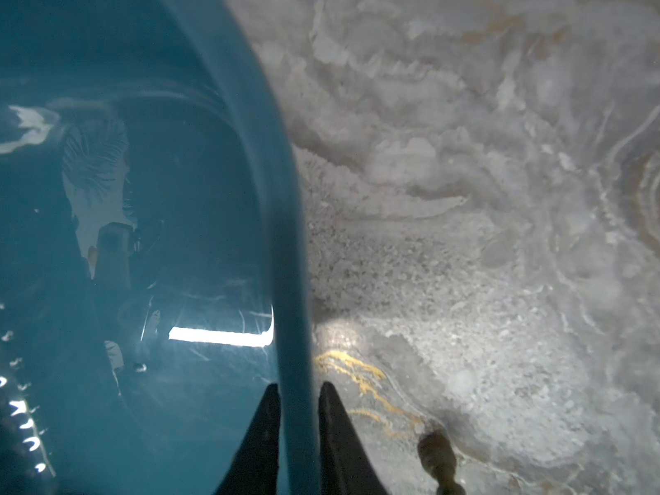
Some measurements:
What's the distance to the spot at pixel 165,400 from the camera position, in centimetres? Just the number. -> 11.8
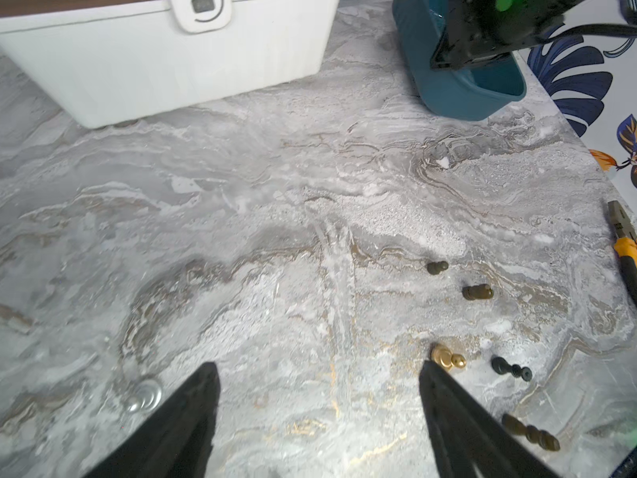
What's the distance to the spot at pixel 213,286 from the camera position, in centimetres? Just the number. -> 28.5
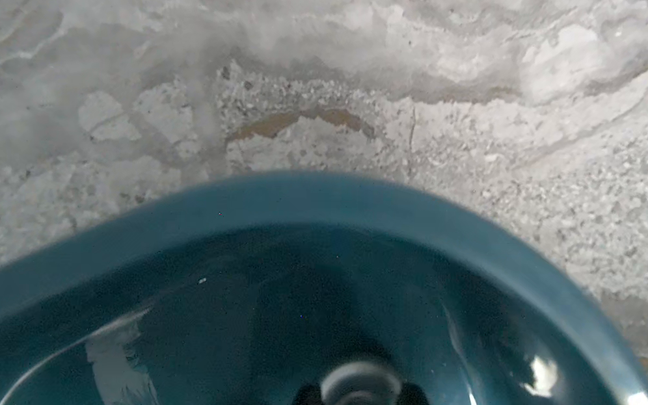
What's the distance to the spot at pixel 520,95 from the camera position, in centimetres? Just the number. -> 10.7
